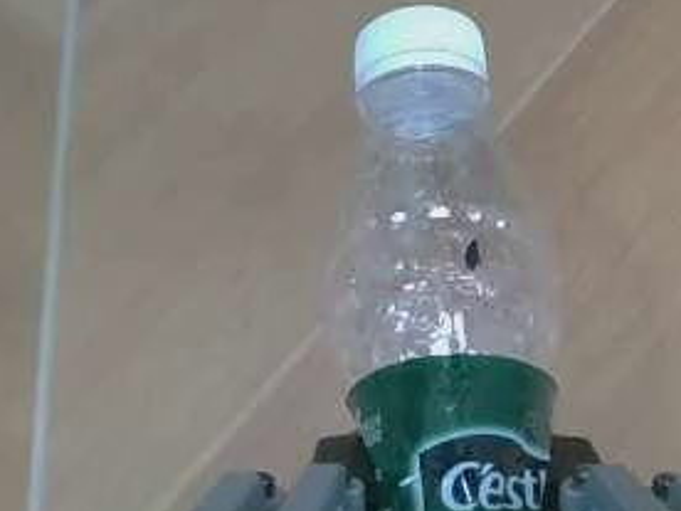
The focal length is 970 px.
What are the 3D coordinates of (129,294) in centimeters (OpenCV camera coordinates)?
(-6.6, 1.2, 31.2)

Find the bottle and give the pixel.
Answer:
(445, 282)

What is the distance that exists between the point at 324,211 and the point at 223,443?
0.08m

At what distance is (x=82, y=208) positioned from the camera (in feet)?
1.07

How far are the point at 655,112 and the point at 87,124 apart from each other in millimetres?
193

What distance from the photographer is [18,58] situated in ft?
1.15

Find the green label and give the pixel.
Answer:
(465, 477)

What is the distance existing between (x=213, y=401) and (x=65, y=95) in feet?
0.41

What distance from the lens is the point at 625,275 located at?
0.30 metres

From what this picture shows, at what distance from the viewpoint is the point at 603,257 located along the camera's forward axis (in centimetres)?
30.0

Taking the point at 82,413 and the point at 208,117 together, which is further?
the point at 208,117

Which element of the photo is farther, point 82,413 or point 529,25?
point 529,25

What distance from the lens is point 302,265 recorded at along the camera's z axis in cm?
30.8

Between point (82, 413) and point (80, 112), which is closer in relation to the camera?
point (82, 413)

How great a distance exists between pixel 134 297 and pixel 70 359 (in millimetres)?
27

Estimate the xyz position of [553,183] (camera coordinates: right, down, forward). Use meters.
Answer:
(0.069, -0.023, 0.311)

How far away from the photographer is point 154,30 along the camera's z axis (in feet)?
1.15

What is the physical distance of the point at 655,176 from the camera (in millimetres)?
309

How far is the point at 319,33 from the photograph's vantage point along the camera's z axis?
1.125 ft
